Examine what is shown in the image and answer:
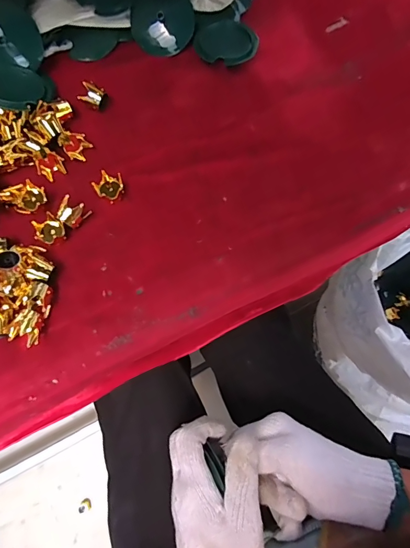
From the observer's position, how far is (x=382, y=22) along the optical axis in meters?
0.482

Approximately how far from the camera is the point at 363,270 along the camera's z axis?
550mm

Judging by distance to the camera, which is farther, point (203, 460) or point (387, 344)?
point (387, 344)

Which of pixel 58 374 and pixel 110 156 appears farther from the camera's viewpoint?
pixel 110 156

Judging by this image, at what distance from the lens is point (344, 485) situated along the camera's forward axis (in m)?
0.312

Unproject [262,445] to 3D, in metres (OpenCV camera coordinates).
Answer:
(0.052, 0.155, 0.341)

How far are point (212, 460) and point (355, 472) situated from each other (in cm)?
12.1

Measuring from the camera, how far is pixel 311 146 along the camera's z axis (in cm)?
41.9

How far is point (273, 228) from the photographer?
1.260ft

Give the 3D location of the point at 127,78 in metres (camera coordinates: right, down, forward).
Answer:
(-0.089, -0.225, 0.435)

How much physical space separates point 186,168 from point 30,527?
38.22 inches

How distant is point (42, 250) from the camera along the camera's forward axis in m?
0.353

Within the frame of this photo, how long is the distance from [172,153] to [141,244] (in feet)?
0.368

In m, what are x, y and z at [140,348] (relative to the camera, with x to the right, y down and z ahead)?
(-0.058, 0.067, 0.341)

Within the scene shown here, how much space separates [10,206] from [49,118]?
10.5 cm

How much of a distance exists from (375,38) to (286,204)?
0.269 meters

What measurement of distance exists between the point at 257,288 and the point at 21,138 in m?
0.289

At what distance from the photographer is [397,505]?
0.308 m

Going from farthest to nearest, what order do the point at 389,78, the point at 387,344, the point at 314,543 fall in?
the point at 387,344 > the point at 389,78 > the point at 314,543

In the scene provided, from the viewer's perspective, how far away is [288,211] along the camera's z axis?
1.278ft

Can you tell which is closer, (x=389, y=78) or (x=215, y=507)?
(x=215, y=507)

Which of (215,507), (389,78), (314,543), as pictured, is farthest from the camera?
(389,78)

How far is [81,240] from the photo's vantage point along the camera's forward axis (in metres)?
0.368
